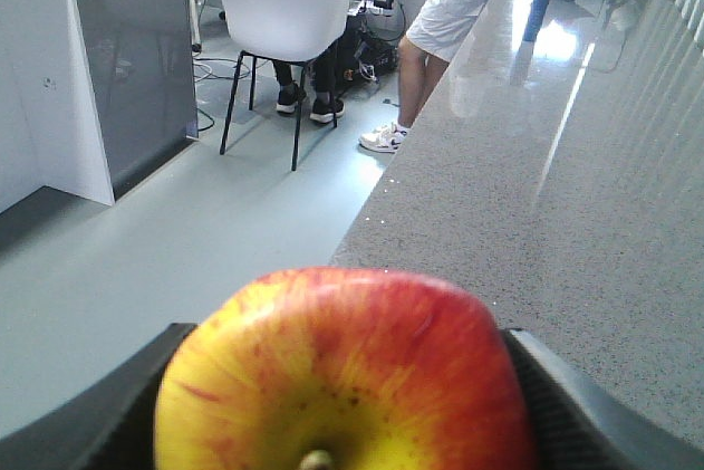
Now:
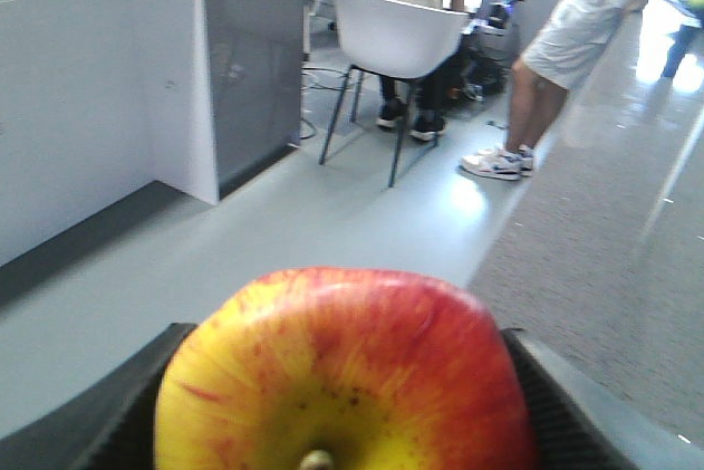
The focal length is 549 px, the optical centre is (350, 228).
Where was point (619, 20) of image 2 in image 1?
out of view
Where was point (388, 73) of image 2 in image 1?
[279, 57]
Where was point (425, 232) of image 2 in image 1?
[332, 211]
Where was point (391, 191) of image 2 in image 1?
[294, 174]
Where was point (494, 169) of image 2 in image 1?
[392, 144]
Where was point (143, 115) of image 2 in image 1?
[22, 118]
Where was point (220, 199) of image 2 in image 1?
[116, 198]
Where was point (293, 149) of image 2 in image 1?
[192, 141]
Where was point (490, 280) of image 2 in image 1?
[370, 234]
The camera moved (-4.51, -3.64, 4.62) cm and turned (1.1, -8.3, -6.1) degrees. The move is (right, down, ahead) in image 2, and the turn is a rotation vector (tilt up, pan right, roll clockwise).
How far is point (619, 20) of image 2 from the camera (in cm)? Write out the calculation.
Same point in image 1: out of view, so can't triangulate
Depth ≈ 204.0 cm
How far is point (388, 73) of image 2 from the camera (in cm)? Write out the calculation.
Same point in image 1: (279, 57)
Lens distortion: small
Corrected for the turn = (279, 57) rotated by (-1.1, 8.3, 6.1) degrees = (377, 67)
Parallax in x = 377 − 388 = -11 px
Pixels from centre = 377 − 350 = 27 px
Depth = (focal length × move right − pixels from centre × move ahead) / parallax = (549 × (-4.51) − 27 × 4.62) / (-11) = (-2475.99 − 124.74) / (-11) = -2600.73 / (-11) = 236.4 cm
